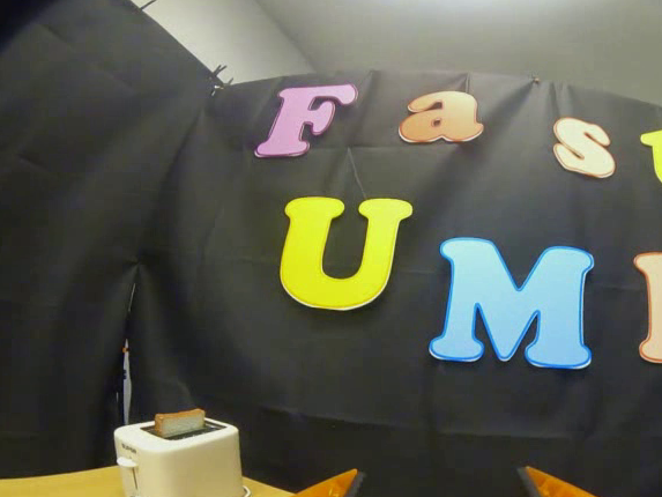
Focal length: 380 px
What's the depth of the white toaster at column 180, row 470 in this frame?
~42.4 cm.
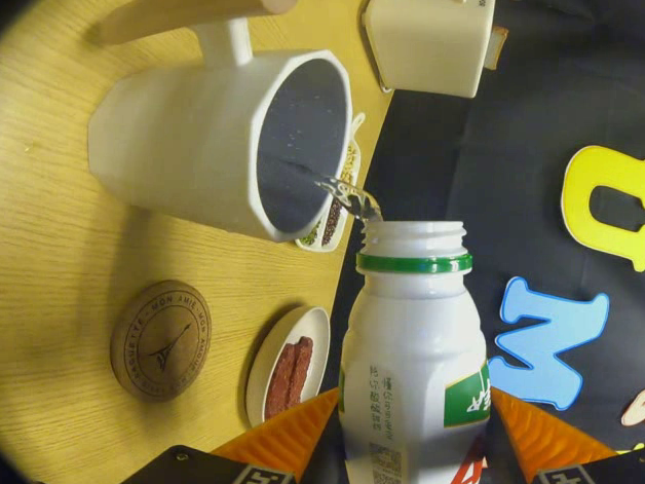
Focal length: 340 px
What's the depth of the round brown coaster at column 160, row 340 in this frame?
~17.0 cm.
